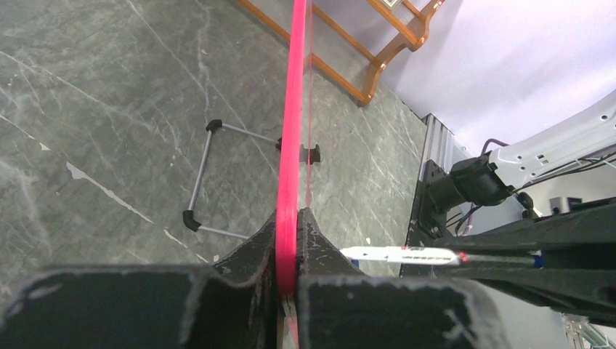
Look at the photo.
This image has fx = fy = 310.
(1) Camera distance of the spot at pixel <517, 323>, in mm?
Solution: 616 mm.
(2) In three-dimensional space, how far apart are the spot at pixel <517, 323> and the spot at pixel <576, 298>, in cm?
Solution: 56.3 cm.
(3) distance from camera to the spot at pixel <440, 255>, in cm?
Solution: 19.0 cm.
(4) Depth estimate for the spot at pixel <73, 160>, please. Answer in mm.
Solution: 309 mm.
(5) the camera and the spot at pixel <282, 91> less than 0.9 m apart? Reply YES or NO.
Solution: YES.
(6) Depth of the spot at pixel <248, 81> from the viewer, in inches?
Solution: 19.6 in.
